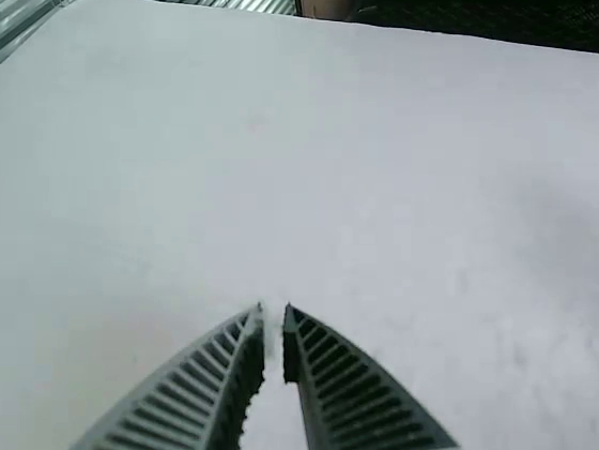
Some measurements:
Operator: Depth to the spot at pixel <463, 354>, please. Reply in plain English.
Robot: The z-distance from the camera to the spot at pixel <463, 354> is 24.8 centimetres.
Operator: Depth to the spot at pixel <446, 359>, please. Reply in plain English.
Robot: The z-distance from the camera to the spot at pixel <446, 359> is 24.6 centimetres.
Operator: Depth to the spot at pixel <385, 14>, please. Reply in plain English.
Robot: The z-distance from the camera to the spot at pixel <385, 14> is 57.3 centimetres.
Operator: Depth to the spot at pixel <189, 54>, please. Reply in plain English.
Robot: The z-distance from the camera to the spot at pixel <189, 54> is 40.4 centimetres.
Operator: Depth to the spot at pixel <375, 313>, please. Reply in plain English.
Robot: The z-distance from the camera to the spot at pixel <375, 313> is 26.1 centimetres.
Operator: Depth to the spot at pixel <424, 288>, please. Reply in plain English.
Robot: The z-distance from the camera to the spot at pixel <424, 288> is 26.8 centimetres.
